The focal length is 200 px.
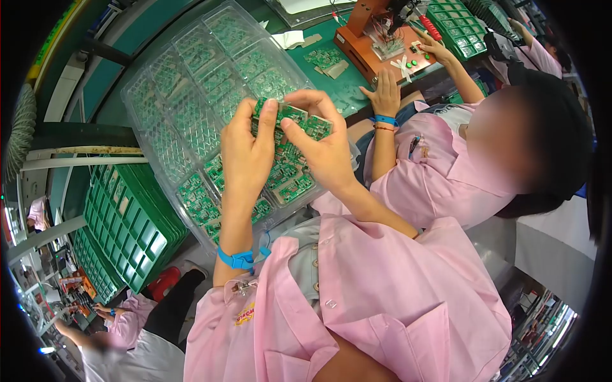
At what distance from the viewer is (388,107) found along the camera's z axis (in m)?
0.444

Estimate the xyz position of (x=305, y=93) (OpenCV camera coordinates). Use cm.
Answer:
(0.4, -10.3, 17.5)

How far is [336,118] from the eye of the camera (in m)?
0.189

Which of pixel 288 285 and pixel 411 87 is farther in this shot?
pixel 411 87

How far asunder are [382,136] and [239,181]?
0.436 m

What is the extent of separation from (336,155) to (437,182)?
0.247 m

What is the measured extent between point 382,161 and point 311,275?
39.7 cm

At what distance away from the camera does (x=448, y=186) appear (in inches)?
11.41

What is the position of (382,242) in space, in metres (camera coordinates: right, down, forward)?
(0.089, 0.049, 0.202)

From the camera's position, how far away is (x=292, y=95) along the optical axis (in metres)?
0.174

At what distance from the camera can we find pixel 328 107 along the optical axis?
0.185 metres

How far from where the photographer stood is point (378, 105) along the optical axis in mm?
458

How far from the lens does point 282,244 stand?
11.56 inches

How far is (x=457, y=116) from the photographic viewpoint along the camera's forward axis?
1.200 ft

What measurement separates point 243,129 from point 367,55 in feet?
1.472

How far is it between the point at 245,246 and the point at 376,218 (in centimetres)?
17.5

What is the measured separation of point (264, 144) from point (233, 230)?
0.351 ft

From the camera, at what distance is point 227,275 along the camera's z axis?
26.4 cm

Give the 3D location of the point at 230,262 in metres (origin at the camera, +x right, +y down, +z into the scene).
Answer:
(-0.096, 0.087, 0.243)
